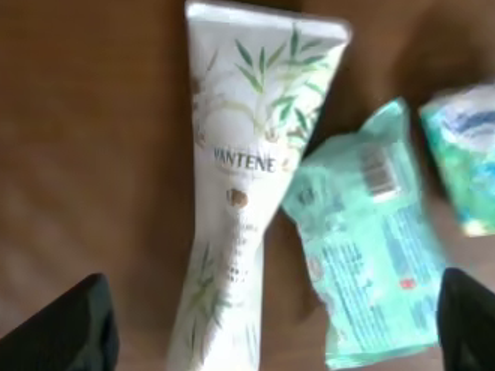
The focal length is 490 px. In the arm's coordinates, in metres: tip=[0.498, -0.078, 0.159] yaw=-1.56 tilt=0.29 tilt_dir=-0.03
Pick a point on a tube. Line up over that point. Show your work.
Tube: at (249, 200)
Spot straight below the gripper: (273, 155)
Offset right in the image ~ -0.009 m
Offset up in the image ~ -0.019 m
Image right, in the arm's axes = (cos(yaw), sin(yaw)) = (cos(-1.56), sin(-1.56)) = (0.011, -1.000)
Image up, in the arm's axes = (-sin(yaw), cos(yaw)) = (1.000, 0.011)
Move = offset right * image right + offset up * image up = -0.009 * (0.011, -1.000) + (-0.019) * (1.000, 0.011) = (-0.019, 0.009) m
Goal = tip + move = (0.498, -0.078) + (-0.019, 0.009) = (0.479, -0.069) m
Distance to move = sqrt((-0.019)**2 + 0.009**2) = 0.021 m
Lined up before moving (within 0.02 m)? 0.021 >= 0.02, so no
